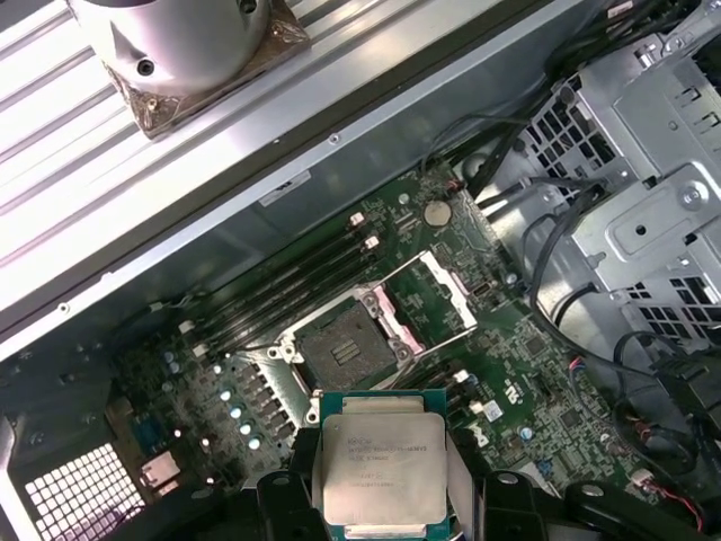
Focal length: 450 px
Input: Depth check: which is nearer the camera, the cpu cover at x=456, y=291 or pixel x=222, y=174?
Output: Pixel x=222, y=174
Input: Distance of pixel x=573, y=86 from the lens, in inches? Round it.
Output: 11 in
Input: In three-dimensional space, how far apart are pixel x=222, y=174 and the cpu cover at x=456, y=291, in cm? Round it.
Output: 16 cm
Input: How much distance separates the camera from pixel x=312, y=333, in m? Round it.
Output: 0.33 m
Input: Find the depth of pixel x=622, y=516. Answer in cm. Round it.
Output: 10 cm
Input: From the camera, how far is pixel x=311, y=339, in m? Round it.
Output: 0.33 m
